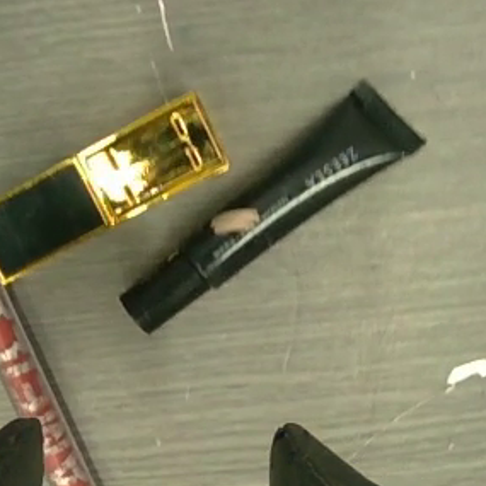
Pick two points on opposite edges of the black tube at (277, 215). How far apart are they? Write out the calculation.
Actual span: about 9.6 cm
Edge pixels: (147, 331), (394, 111)
Span in pixels = sqrt((394 - 147)^2 + (331 - 111)^2) = 331 px
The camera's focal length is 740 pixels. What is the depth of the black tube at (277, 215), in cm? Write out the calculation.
Depth = focal length * actual span / span in pixels = 740 * 9.6 / 331 = 21.5 cm
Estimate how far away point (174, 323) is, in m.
0.24
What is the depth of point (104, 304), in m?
0.24
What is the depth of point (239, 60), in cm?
21.7
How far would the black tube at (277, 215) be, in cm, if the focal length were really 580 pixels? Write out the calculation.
Depth = focal length * actual span / span in pixels = 580 * 9.6 / 331 = 16.8 cm
